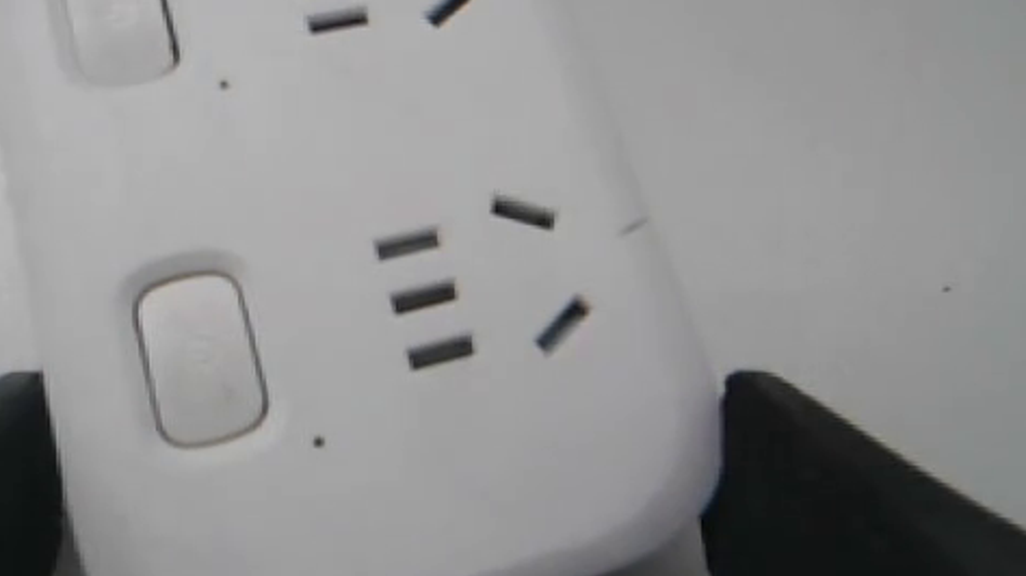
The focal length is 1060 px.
With y measured upward from the image's bottom edge, is the y of the switch less than the y of the power strip?
A) yes
B) no
A
Cropping away the upper part of the picture bit by bit, which of the switch or the power strip is the last to remain?
A) the power strip
B) the switch
B
